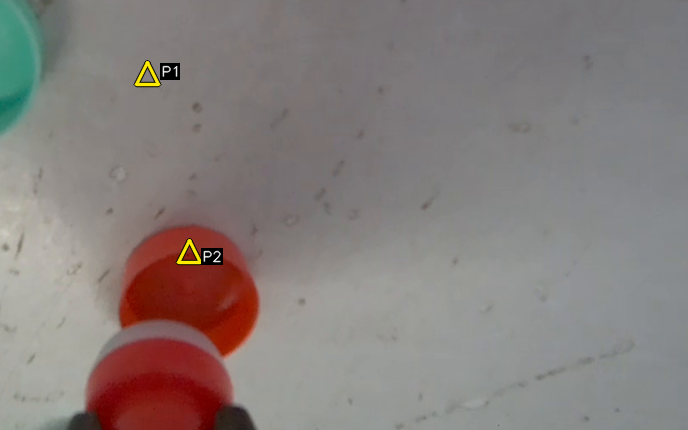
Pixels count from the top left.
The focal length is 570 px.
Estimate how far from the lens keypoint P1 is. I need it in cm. 9 centimetres or so.
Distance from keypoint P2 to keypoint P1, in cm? About 3 centimetres.
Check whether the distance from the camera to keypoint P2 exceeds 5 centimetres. Yes
